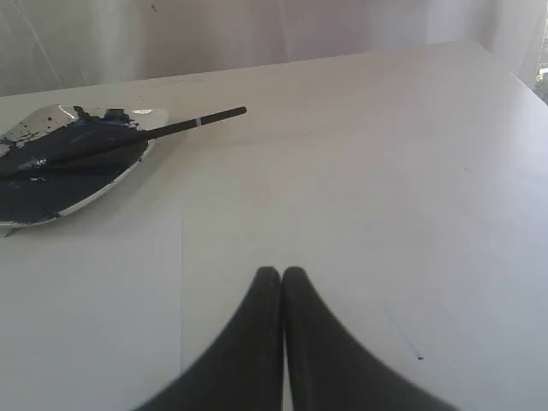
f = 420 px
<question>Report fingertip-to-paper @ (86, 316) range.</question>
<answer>10.1 inches</answer>
